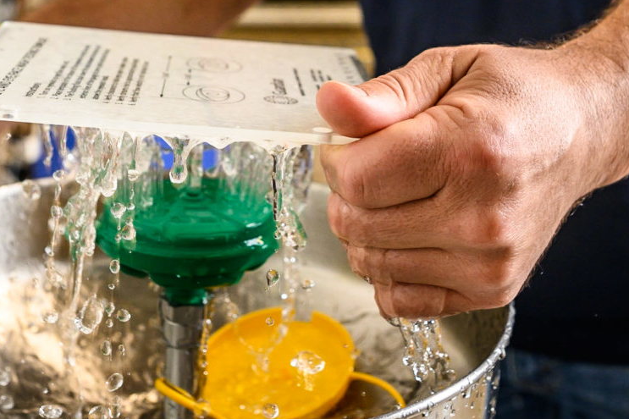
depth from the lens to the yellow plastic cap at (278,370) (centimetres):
69
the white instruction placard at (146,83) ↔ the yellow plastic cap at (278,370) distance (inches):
6
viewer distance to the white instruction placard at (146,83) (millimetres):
632
